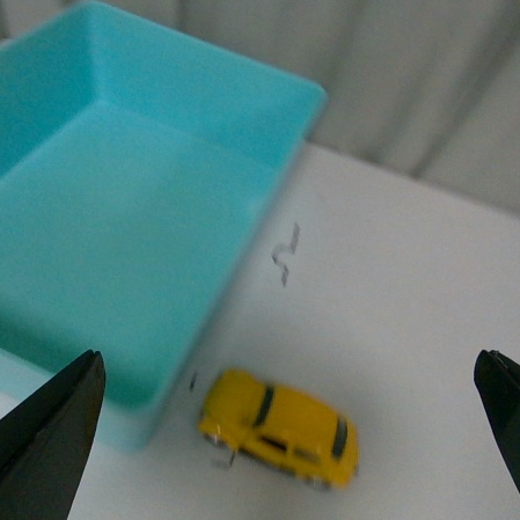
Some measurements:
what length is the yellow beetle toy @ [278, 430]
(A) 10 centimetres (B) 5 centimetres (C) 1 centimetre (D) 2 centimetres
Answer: A
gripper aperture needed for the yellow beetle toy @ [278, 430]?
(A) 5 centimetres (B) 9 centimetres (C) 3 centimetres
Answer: A
